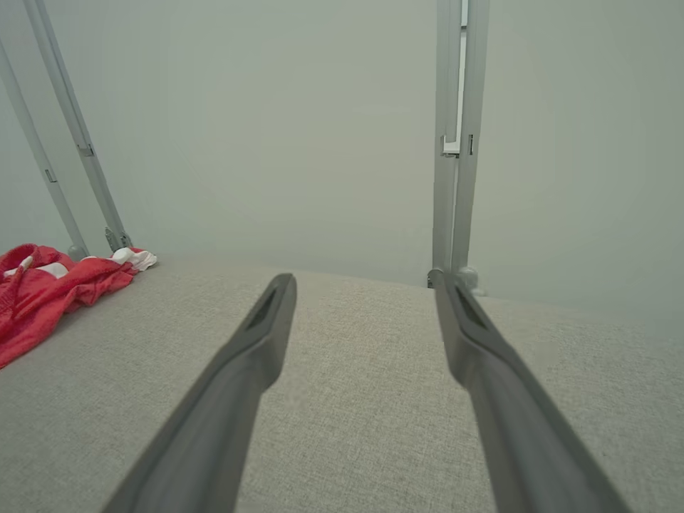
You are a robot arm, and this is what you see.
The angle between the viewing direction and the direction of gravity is 66 degrees.
